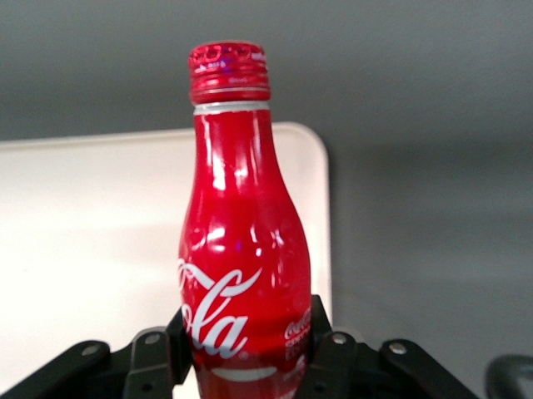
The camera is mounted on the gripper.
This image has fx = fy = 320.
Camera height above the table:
28.2 centimetres
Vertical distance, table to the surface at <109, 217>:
0.0 centimetres
